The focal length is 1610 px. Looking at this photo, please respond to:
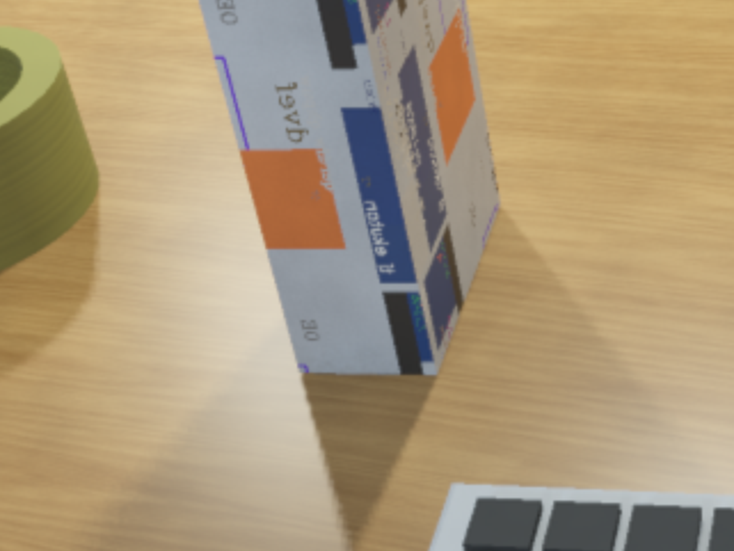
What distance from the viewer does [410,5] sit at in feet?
1.419

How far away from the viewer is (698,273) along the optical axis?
0.474m

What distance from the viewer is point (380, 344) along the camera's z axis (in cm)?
45.5

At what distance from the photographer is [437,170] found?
18.00 inches

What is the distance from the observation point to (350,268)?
1.451ft

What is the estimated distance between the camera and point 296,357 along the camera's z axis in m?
0.467
